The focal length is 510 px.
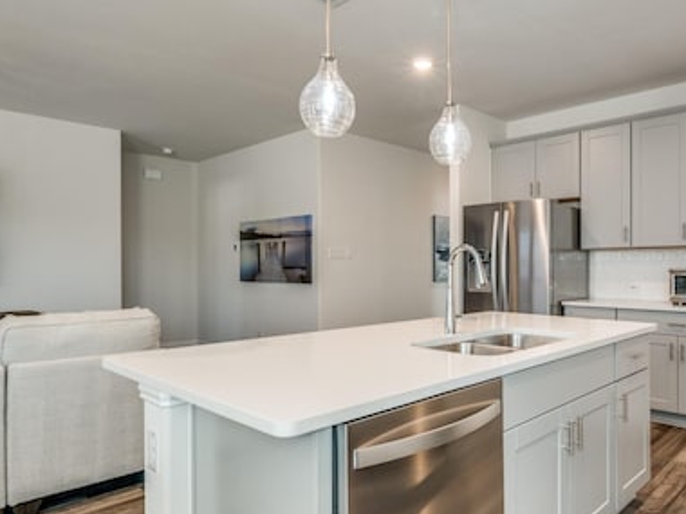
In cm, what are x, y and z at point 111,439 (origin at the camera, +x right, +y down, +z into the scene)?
(-114, 93, 280)

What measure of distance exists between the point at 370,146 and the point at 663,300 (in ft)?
11.0

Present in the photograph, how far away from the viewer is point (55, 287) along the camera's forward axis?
17.6ft

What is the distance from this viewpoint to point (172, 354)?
1.78 meters

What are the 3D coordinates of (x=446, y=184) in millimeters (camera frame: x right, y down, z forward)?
(1368, -925, 6366)

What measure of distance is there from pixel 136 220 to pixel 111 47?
138 inches

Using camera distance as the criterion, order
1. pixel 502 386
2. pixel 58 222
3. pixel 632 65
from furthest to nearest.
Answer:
pixel 58 222
pixel 632 65
pixel 502 386

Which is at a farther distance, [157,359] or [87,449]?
[87,449]

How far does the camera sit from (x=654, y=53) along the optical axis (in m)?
3.06

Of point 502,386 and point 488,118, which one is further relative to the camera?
point 488,118

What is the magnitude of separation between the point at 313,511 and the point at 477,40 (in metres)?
2.87

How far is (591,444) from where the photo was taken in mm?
1837

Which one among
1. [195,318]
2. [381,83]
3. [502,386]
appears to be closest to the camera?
[502,386]

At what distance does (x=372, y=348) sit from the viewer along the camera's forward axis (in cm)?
186

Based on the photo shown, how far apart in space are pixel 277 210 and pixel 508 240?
2.79 meters

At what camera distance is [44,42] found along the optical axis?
141 inches

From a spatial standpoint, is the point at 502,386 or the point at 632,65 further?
the point at 632,65

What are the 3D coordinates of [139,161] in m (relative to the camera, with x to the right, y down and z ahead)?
(-2.45, -1.19, 6.92)

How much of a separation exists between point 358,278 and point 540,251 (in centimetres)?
220

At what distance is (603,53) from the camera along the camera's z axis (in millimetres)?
3117

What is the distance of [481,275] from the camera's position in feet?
6.78

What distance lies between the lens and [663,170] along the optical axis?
3.49m

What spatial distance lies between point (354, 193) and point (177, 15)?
2715mm
